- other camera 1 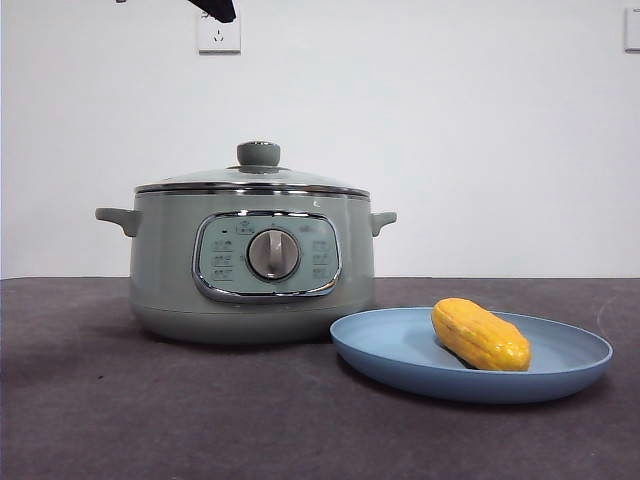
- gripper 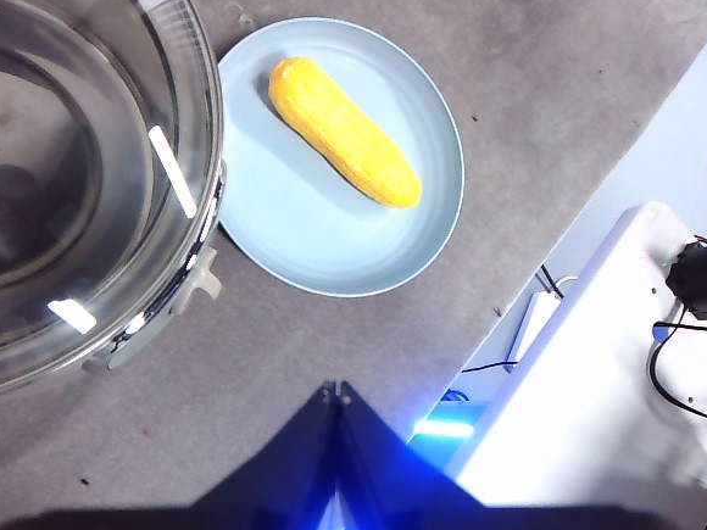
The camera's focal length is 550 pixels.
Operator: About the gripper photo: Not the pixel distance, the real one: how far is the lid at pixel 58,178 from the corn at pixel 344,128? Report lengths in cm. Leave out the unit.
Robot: 18.4
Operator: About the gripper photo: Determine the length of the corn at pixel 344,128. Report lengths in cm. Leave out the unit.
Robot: 13.6
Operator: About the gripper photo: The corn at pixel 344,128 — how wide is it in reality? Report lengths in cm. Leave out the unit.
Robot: 4.3
